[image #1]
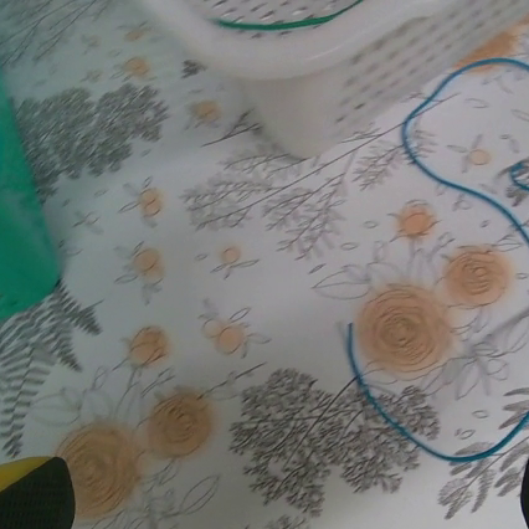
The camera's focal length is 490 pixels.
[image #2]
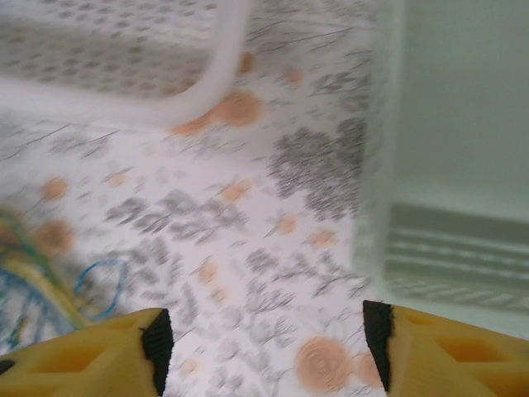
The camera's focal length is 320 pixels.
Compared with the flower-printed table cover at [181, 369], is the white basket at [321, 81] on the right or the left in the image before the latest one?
Right.

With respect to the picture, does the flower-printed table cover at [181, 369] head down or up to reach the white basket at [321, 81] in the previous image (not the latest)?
Up.

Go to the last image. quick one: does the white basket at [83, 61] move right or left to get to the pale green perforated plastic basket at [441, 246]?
Right.

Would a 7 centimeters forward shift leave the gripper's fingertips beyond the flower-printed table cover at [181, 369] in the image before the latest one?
No.

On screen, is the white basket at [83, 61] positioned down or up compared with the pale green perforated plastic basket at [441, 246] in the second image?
Up.

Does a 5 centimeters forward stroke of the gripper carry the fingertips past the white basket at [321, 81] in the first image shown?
No.

